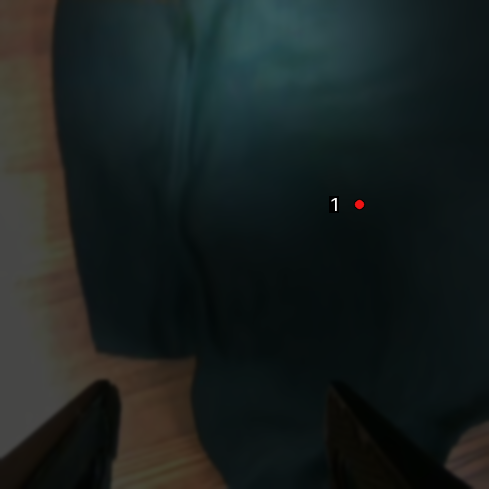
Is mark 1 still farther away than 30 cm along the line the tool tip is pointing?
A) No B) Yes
A
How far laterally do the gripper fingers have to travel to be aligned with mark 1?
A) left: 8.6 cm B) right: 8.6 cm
B
